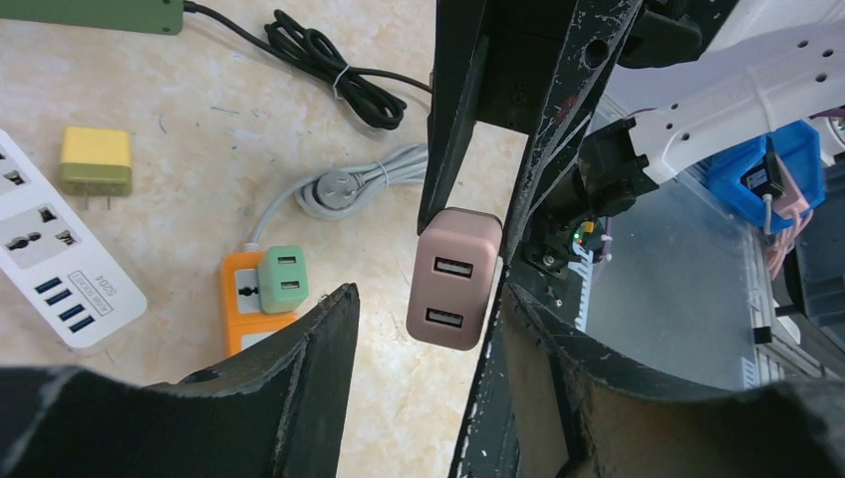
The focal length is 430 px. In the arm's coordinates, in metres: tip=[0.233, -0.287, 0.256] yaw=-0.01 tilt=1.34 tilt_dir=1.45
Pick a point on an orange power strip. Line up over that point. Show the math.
Orange power strip: at (250, 324)
Spot straight below the gripper: (429, 294)
Offset right in the picture ≈ -0.045 m
Offset up in the picture ≈ 0.033 m (as if seen from straight overhead; perspective puts the point's pixel below the landing spot)
Picture right, in the arm's axes = (cos(yaw), sin(yaw)) = (cos(-0.01), sin(-0.01)) = (1.000, -0.010)
Picture up, in the arm's axes = (-sin(yaw), cos(yaw)) = (0.010, 1.000)
Move = offset right × picture right + offset up × picture up = -0.045 × (1.000, -0.010) + 0.033 × (0.010, 1.000) = (-0.045, 0.033) m
Target = tip + move = (0.233, -0.287) + (-0.045, 0.033) = (0.188, -0.254) m
Distance to move = √((-0.045)² + 0.033²) = 0.056 m
Lined up before the move (within 0.02 m)? 0.056 ≥ 0.02, so no
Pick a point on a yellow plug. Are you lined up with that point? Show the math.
Yellow plug: at (95, 148)
Spot straight below the gripper: (429, 294)
Offset right in the picture ≈ -0.171 m
Offset up in the picture ≈ 0.142 m
Picture right, in the arm's axes = (cos(yaw), sin(yaw)) = (cos(-0.01), sin(-0.01)) = (1.000, -0.010)
Picture up, in the arm's axes = (-sin(yaw), cos(yaw)) = (0.010, 1.000)
Move = offset right × picture right + offset up × picture up = -0.171 × (1.000, -0.010) + 0.142 × (0.010, 1.000) = (-0.170, 0.144) m
Target = tip + move = (0.233, -0.287) + (-0.170, 0.144) = (0.063, -0.143) m
Distance to move = √((-0.170)² + 0.144²) = 0.223 m
Lined up (within 0.02 m)? 0.223 ≥ 0.02, so no
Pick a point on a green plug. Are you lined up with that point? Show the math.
Green plug: at (283, 278)
Spot straight below the gripper: (429, 294)
Offset right in the picture ≈ -0.032 m
Offset up in the picture ≈ 0.056 m
Picture right, in the arm's axes = (cos(yaw), sin(yaw)) = (cos(-0.01), sin(-0.01)) = (1.000, -0.010)
Picture up, in the arm's axes = (-sin(yaw), cos(yaw)) = (0.010, 1.000)
Move = offset right × picture right + offset up × picture up = -0.032 × (1.000, -0.010) + 0.056 × (0.010, 1.000) = (-0.031, 0.056) m
Target = tip + move = (0.233, -0.287) + (-0.031, 0.056) = (0.202, -0.231) m
Distance to move = √((-0.031)² + 0.056²) = 0.064 m
Lined up (within 0.02 m)? 0.064 ≥ 0.02, so no
